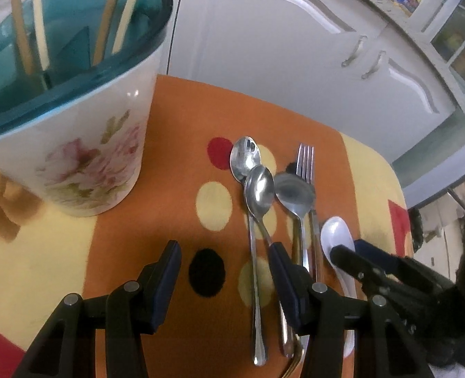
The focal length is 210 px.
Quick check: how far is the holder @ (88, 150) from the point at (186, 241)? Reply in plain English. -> The distance of the holder @ (88, 150) from the point at (186, 241) is about 9.9 cm.
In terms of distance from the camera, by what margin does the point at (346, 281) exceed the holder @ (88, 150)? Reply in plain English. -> The depth of the point at (346, 281) exceeds that of the holder @ (88, 150) by 9.1 cm.
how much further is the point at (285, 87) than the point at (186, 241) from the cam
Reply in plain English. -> With the point at (186, 241) set to zero depth, the point at (285, 87) sits at 36.2 cm.
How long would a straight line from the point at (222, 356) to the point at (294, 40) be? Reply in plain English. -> The distance of the point at (222, 356) from the point at (294, 40) is about 55.7 cm.
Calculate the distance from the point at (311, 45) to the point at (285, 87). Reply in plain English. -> From the point at (311, 45) to the point at (285, 87) it is 14.8 cm.
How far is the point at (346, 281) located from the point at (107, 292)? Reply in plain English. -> A straight line from the point at (346, 281) to the point at (107, 292) would be 19.7 cm long.
